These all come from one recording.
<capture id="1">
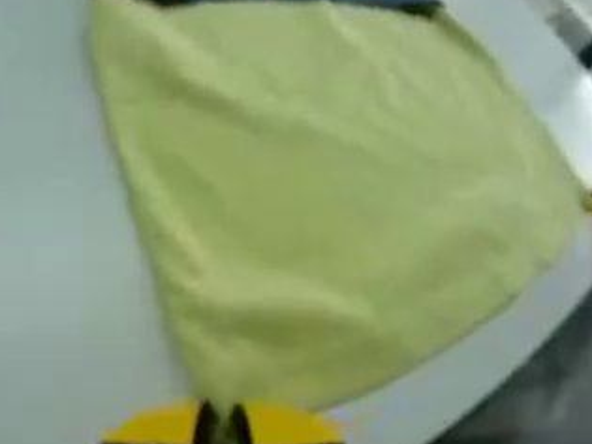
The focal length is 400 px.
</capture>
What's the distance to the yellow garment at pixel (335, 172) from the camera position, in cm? 18.5
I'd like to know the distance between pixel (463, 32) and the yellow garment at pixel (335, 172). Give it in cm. 27.1
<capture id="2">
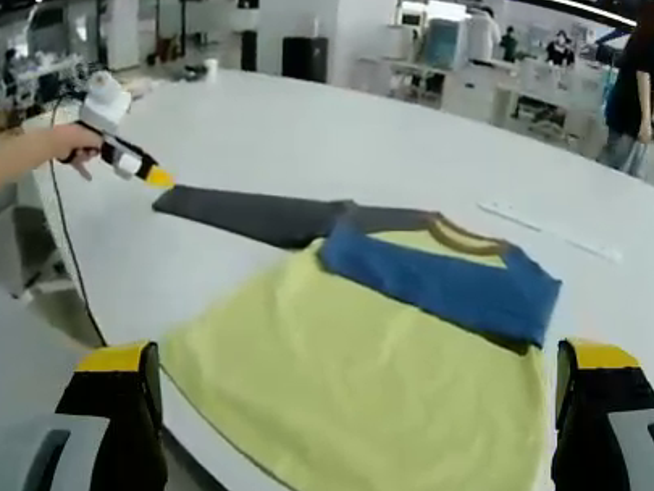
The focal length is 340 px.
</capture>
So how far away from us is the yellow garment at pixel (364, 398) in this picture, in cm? 29.0
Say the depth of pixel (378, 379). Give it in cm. 30.6
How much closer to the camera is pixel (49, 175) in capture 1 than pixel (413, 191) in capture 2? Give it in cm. 48.1
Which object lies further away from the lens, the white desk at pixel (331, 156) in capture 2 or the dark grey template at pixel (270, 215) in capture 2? white desk
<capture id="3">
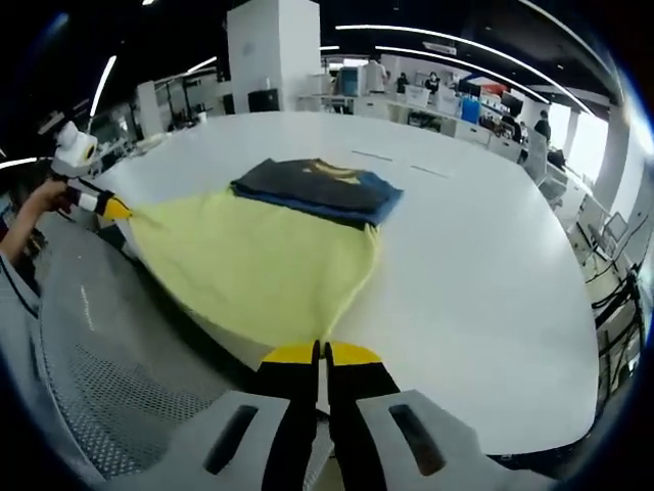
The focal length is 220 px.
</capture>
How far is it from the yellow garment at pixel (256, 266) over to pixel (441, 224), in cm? 31.0
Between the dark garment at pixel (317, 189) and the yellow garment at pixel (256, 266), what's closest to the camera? yellow garment
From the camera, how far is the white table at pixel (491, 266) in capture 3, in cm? 26.6
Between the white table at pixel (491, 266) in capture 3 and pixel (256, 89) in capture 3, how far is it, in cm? 336.2
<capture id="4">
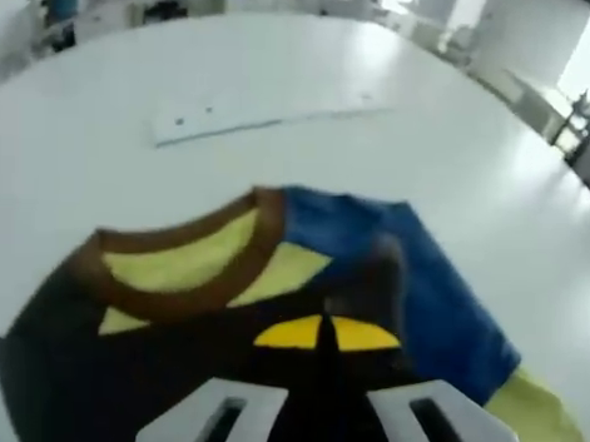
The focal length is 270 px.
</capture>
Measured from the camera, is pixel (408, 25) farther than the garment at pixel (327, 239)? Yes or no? yes
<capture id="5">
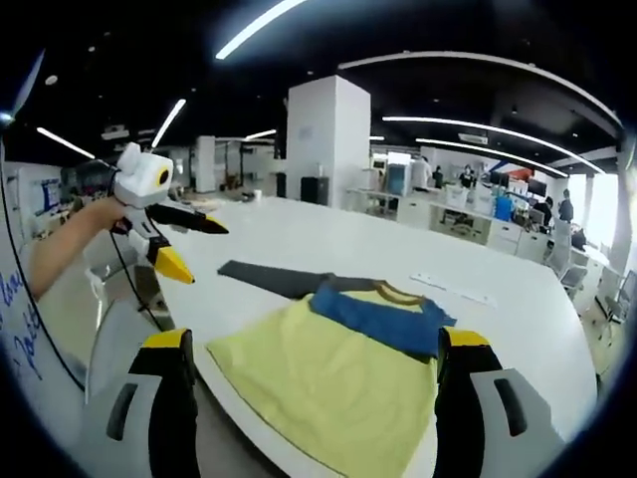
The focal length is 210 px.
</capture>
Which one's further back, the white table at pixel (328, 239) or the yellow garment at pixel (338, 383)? white table
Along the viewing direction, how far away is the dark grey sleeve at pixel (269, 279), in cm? 55.9
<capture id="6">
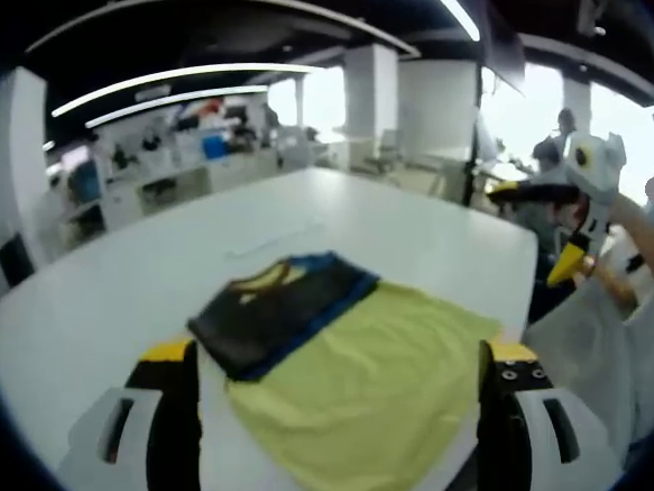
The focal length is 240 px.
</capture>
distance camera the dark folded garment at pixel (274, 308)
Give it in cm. 38.7
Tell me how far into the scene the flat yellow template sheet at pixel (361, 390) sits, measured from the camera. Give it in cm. 25.5
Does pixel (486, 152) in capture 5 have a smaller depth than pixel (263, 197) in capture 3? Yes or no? no
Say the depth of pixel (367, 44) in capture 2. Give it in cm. 287.3
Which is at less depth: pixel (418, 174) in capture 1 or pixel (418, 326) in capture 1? pixel (418, 326) in capture 1
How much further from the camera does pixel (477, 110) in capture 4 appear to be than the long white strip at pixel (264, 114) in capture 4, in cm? 13.0
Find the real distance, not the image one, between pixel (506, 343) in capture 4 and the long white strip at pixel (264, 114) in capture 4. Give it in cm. 29.3
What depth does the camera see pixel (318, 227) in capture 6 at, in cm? 65.8
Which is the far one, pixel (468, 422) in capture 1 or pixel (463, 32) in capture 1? pixel (463, 32) in capture 1
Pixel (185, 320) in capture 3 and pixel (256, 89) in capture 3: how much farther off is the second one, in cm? 218.0
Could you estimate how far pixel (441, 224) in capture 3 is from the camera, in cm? 34.2
